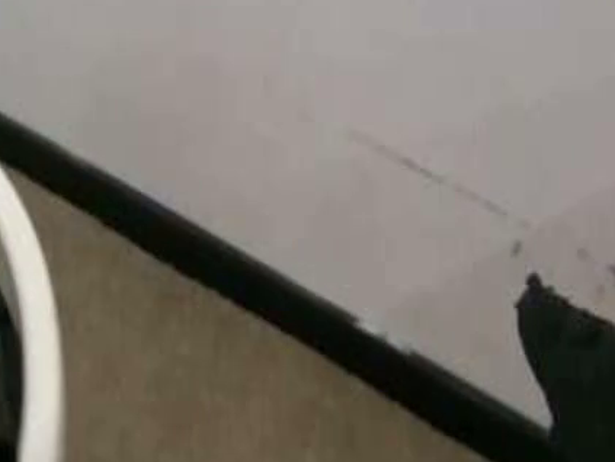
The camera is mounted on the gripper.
Estimate, in the real 3D scene, the distance from the surface at x=464, y=435 to the surface at x=324, y=37. Give it in centimeters. Answer: 33.9 centimeters
depth from camera for the surface at x=324, y=37
Give it in centimeters. Answer: 64.0 centimeters
Less than 100 centimeters from the camera: is that where the surface at x=71, y=284 is? (Y/N) Answer: Y
How far into the scene is the surface at x=119, y=454, counting from the camera, in centimeters? Answer: 64.0 centimeters
distance camera the surface at x=442, y=204
Give it in centimeters. Answer: 66.7 centimeters
Is the surface at x=550, y=231 more than 40 centimeters from where the picture was taken? (Y/N) Answer: Y
What's the camera depth reading for the surface at x=464, y=435, in centimeters? Answer: 75.7 centimeters
